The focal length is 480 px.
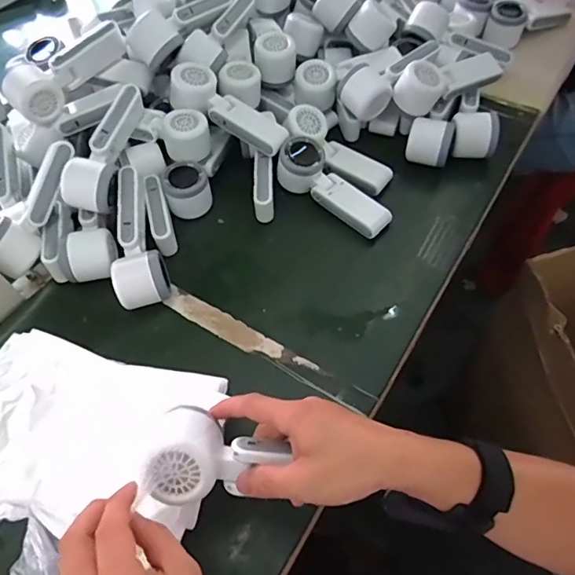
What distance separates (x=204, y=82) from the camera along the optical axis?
623 mm

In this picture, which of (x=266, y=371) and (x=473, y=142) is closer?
(x=266, y=371)

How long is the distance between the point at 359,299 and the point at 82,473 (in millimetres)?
336

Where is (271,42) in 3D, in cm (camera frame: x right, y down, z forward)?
(-2.2, -33.8, 66.9)

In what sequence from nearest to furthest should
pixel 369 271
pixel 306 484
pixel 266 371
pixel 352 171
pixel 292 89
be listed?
pixel 306 484 → pixel 266 371 → pixel 369 271 → pixel 352 171 → pixel 292 89

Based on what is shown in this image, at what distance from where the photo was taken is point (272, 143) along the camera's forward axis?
61.9 cm

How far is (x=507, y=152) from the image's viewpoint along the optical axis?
666 mm

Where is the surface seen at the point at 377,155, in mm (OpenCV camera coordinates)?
(128, -188, 687)

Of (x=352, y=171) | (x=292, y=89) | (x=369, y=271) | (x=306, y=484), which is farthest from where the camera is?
(x=292, y=89)

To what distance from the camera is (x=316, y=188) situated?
628 millimetres

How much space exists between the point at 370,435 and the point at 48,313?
0.403 m

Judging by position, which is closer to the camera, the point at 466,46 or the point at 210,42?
the point at 210,42

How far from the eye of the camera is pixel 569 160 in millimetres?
969

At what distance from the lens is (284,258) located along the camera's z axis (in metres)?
0.596

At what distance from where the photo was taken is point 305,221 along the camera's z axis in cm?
62.9

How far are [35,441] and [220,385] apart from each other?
17.0cm

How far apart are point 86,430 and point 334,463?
0.239 m

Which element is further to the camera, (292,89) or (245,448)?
(292,89)

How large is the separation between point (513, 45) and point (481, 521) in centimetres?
76.2

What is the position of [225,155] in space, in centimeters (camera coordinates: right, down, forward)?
(-8.6, -18.4, 67.5)

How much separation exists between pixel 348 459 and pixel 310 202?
38.0cm

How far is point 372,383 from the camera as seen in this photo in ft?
1.658

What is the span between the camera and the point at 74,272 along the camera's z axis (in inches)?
21.83
